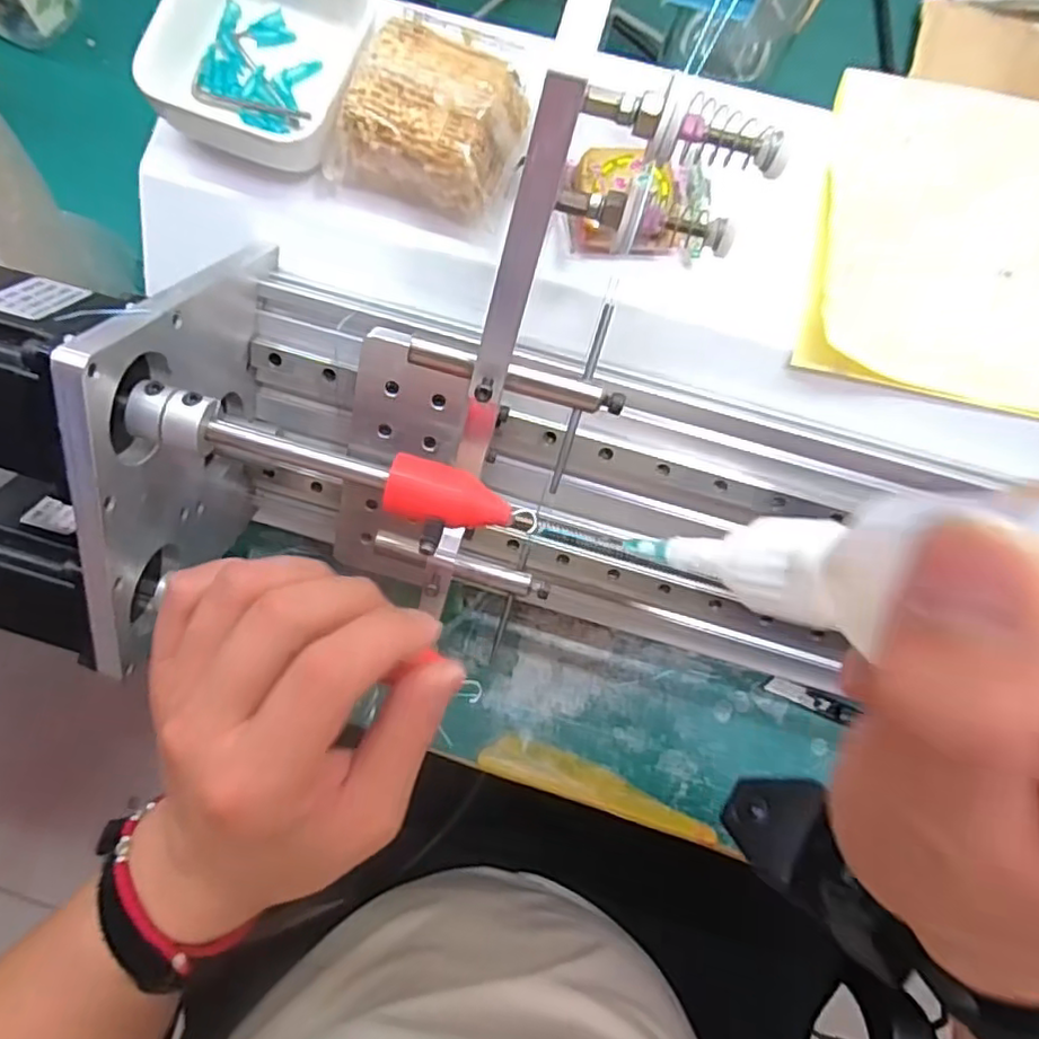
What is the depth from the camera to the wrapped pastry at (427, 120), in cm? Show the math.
Opposite edges: (344, 91), (520, 157)
Actual size across the line of sight ≈ 7.5 cm
Size in pixels = √((520 - 344)² + (157 - 91)²) = 188 px
Focal length ≈ 690 px
Distance = focal length · actual size / size in pixels = 690 · 7.5 / 188 = 27.5 cm
